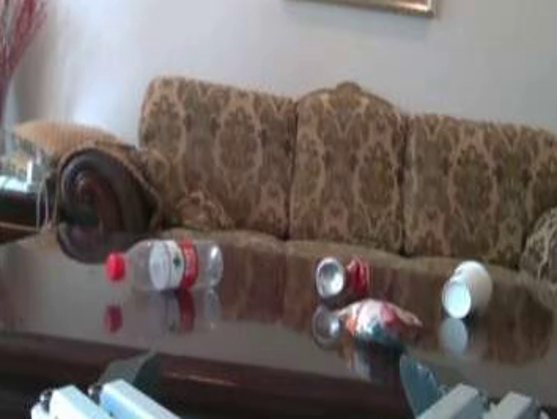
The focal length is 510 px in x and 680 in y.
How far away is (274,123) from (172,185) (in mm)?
661

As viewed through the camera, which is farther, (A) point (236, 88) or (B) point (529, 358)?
(A) point (236, 88)

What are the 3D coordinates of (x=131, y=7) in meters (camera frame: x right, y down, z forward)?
(-0.831, -0.854, 2.822)

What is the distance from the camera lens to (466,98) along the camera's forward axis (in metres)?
2.849

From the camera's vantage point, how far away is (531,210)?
2.501 meters

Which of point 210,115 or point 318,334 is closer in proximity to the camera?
point 318,334

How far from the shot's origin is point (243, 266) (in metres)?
1.137

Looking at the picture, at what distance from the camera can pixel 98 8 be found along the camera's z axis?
282.0cm

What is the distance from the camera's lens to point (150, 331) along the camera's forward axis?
2.283 feet

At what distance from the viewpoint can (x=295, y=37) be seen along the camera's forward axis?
9.303 ft

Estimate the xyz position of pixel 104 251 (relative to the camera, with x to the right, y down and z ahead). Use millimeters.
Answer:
(-392, 69, 1132)

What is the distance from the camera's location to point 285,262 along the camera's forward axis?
3.974ft

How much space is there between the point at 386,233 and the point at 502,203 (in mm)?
565

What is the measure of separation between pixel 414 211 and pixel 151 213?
1.259 m

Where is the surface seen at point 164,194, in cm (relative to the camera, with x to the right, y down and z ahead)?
(-46.6, -4.7, 205.7)

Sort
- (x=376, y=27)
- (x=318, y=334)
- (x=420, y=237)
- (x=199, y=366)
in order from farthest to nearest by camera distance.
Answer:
(x=376, y=27) → (x=420, y=237) → (x=318, y=334) → (x=199, y=366)

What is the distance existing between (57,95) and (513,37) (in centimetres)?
255.0

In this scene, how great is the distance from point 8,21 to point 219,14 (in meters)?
1.164

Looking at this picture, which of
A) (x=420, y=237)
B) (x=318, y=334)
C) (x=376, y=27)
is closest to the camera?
(x=318, y=334)

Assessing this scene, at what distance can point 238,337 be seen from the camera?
0.721 metres

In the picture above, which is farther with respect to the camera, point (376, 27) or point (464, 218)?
point (376, 27)

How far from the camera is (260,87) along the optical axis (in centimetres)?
283.7

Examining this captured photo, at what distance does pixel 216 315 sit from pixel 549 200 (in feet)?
7.291
